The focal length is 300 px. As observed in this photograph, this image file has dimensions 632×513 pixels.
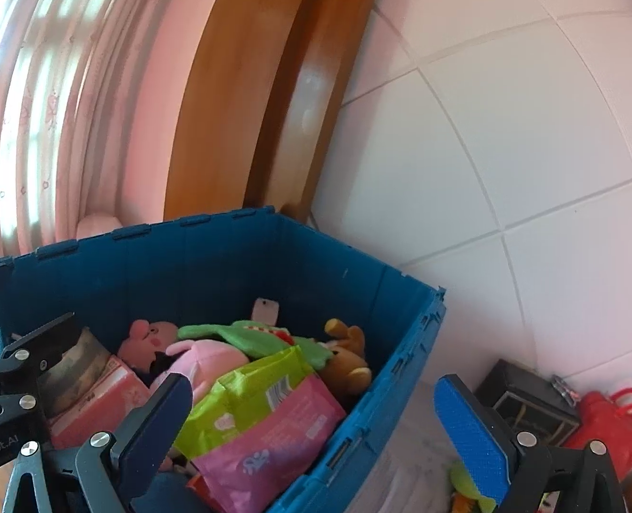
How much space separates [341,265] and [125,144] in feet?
3.749

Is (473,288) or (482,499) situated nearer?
(482,499)

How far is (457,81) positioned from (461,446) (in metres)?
0.671

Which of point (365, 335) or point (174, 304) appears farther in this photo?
point (365, 335)

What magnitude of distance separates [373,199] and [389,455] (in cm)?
53.8

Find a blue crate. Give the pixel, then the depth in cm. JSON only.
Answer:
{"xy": [410, 346], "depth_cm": 28.9}

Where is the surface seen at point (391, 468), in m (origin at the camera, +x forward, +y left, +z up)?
(0.421, -0.140, -0.379)

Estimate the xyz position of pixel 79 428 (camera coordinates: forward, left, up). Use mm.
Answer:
(155, 202, -137)

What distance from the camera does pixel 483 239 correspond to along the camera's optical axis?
559 mm

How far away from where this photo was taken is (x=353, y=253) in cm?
54.6

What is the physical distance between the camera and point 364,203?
66.3 centimetres

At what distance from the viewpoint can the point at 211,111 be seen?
0.618 meters

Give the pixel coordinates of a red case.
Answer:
[611, 427]

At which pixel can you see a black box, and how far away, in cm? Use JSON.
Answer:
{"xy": [530, 408], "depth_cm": 43.4}

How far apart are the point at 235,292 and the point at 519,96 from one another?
2.436 feet

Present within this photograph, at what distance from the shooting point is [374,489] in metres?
0.375

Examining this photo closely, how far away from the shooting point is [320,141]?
1.925ft

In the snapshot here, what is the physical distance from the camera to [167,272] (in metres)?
0.425

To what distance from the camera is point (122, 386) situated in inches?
7.82

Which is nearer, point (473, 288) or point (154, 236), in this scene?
point (154, 236)
